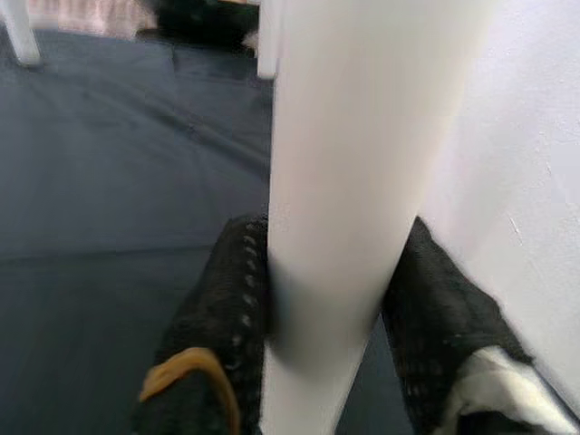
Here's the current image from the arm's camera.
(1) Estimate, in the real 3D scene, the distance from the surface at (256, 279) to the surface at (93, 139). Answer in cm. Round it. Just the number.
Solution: 31
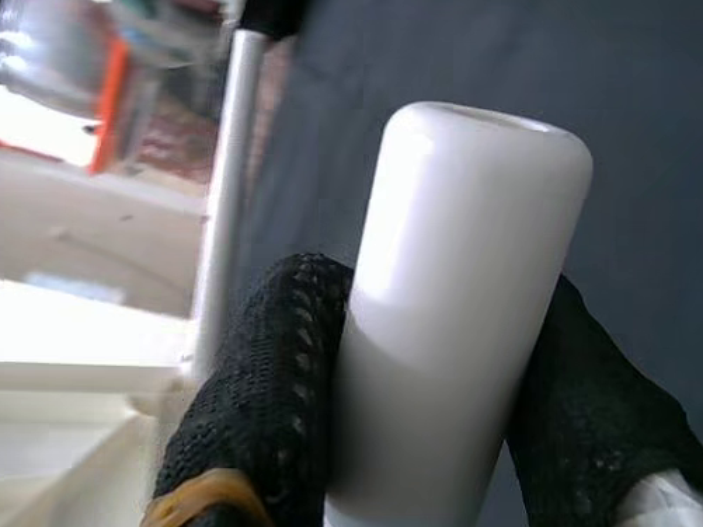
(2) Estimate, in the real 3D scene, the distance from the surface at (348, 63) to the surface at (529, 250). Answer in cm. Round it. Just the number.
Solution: 44
